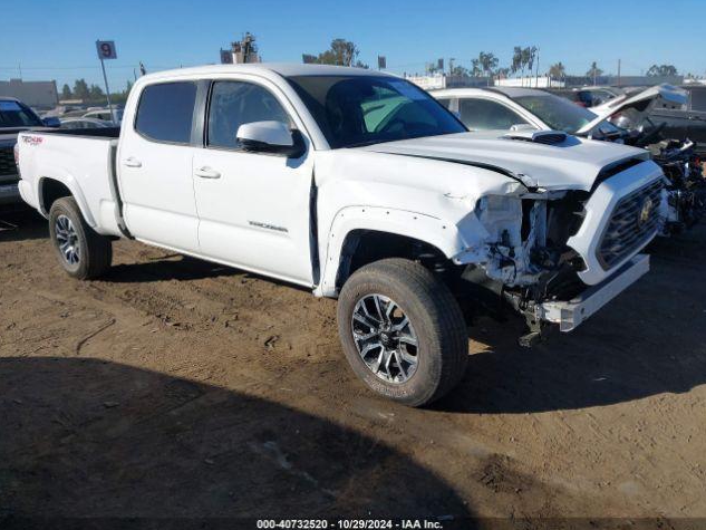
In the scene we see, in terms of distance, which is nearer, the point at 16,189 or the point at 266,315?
the point at 266,315

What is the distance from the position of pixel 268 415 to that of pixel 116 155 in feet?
10.1

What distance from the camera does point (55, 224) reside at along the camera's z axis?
6.42 m

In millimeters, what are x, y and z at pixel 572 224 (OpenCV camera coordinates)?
(1273, -233, 3497)

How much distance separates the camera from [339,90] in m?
4.46

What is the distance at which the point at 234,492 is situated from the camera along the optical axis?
2937mm

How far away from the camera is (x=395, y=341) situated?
3649 mm

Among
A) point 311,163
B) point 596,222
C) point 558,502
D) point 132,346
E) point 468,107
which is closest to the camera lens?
point 558,502

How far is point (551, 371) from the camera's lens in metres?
4.08

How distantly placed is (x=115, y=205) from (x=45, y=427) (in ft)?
8.25

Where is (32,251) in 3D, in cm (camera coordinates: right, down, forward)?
(-413, -17, 780)

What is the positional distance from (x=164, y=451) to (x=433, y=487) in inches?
57.4

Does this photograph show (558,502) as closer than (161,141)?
Yes

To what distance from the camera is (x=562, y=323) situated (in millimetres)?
3288

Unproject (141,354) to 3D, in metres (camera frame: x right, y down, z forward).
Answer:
(-1.59, 0.67, 4.52)

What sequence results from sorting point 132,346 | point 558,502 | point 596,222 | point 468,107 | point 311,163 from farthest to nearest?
1. point 468,107
2. point 132,346
3. point 311,163
4. point 596,222
5. point 558,502

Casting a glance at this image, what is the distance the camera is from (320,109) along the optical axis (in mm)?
4195

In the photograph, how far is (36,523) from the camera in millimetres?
2739

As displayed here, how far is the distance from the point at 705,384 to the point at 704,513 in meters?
1.34

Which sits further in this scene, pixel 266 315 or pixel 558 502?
pixel 266 315

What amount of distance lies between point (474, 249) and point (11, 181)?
25.8 ft

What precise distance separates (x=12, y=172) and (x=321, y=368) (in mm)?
6783

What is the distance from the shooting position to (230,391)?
394cm
